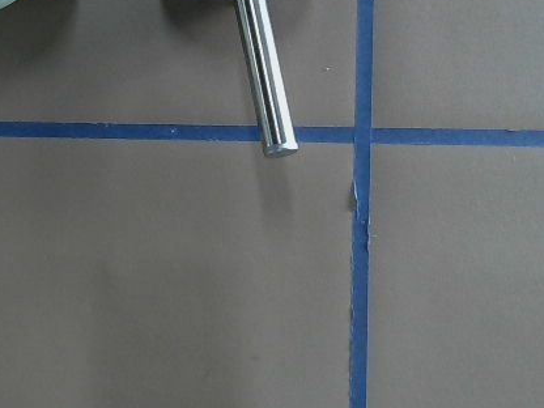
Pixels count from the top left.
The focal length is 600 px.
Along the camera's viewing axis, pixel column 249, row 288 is 14.8 in out.
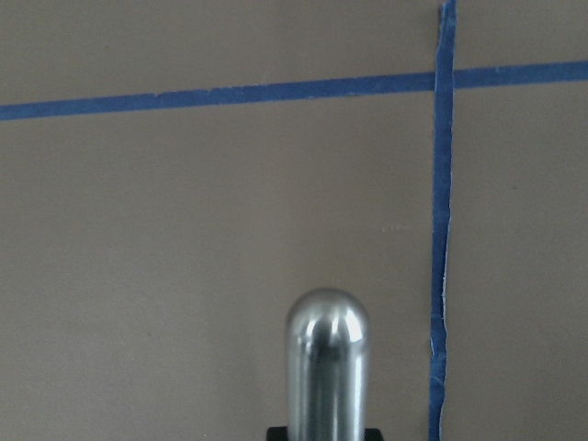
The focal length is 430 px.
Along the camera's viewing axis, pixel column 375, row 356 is 10.7 in out.
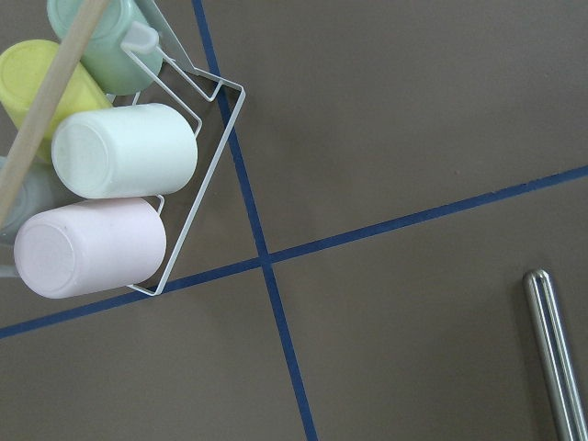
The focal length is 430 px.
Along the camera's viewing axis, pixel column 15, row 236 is 11.3 in out.
